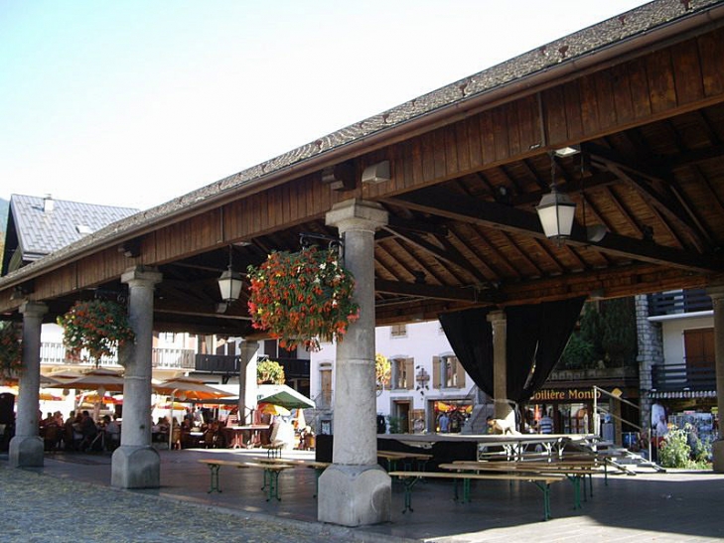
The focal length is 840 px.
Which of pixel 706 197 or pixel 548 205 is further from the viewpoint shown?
pixel 706 197

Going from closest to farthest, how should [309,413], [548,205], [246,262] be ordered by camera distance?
[548,205]
[246,262]
[309,413]

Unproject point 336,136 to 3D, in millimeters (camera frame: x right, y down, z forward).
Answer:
(-264, -1380, 8594)

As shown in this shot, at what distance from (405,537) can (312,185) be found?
396 cm

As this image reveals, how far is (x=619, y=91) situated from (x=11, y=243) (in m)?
25.2

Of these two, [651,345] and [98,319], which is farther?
[651,345]

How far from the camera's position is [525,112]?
7.12 meters

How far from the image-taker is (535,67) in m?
6.42

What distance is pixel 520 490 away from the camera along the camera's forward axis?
11803mm

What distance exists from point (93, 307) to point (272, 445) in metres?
7.02

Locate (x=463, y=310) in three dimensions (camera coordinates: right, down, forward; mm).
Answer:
(1981, 757, 16452)

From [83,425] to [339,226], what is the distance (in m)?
15.7

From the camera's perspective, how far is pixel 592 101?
660 centimetres

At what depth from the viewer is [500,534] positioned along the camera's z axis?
298 inches

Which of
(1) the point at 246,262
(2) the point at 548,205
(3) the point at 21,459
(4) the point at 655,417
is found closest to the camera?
(2) the point at 548,205

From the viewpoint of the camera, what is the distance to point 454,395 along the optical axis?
110ft

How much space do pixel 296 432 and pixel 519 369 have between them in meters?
14.0

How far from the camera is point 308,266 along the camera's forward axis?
8.27 meters

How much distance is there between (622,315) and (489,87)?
73.7 ft

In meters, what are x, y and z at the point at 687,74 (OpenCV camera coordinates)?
(2.32, -1.40, 5.99)

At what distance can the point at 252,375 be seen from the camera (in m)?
22.8

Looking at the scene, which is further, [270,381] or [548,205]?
[270,381]

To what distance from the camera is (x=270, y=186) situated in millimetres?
8985
